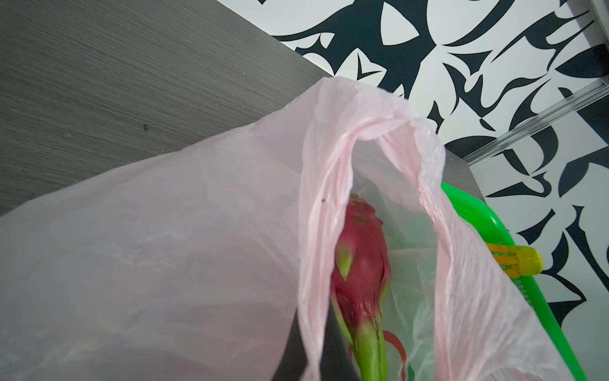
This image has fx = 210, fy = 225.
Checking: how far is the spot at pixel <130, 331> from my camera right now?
6.3 inches

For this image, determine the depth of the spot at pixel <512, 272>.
14.9 inches

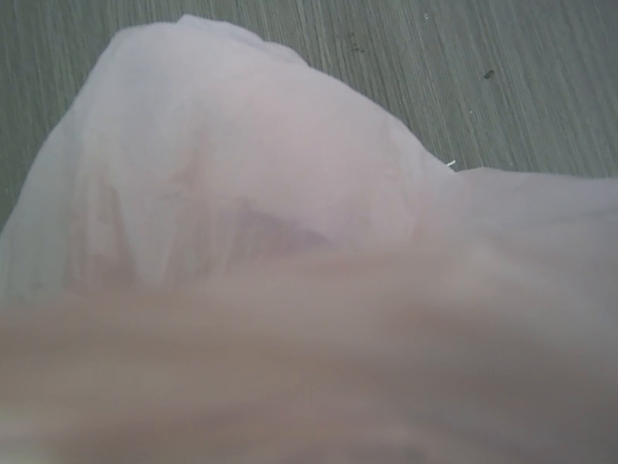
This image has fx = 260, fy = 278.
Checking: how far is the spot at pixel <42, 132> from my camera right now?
5.3 inches

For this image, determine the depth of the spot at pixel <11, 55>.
5.4 inches

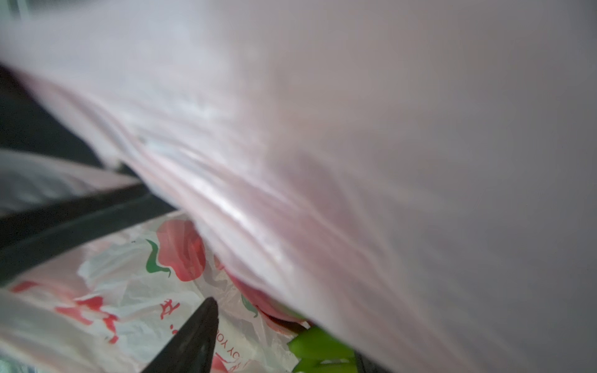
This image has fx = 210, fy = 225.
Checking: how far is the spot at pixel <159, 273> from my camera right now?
5.3 inches

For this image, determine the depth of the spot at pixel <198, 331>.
3.0 inches

